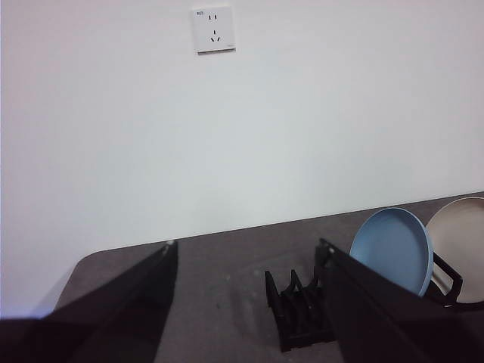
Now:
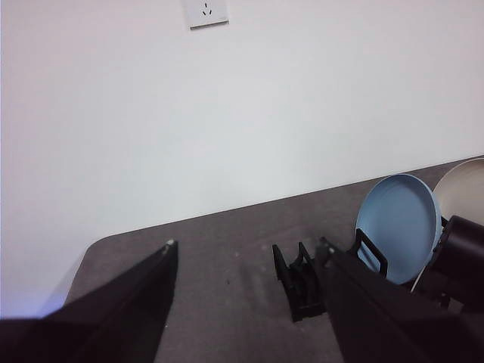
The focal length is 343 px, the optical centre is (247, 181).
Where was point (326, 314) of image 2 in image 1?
[315, 345]
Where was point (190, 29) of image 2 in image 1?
[198, 53]
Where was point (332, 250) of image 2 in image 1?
on the gripper
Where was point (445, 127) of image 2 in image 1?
[439, 163]
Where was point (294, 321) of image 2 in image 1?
[282, 351]
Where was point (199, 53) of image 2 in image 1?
[204, 77]
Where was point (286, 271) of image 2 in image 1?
[277, 298]
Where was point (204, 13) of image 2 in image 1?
[212, 39]
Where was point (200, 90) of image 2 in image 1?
[203, 112]
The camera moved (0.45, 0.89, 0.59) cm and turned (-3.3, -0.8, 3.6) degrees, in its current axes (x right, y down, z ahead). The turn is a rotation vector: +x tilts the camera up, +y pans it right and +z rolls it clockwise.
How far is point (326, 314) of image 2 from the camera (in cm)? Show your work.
In image 1: (315, 345)
Lens distortion: small
Corrected for the turn = (315, 345) rotated by (3.3, 0.8, -3.6) degrees = (328, 317)
Parallax in y = 317 - 314 = 3 px, too small to triangulate
Depth: about 59.3 cm
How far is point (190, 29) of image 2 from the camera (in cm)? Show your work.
In image 1: (198, 53)
Lens distortion: small
Corrected for the turn = (198, 53) rotated by (3.3, 0.8, -3.6) degrees = (193, 34)
Parallax in y = 34 - 29 = 5 px, too small to triangulate
Depth: about 75.9 cm
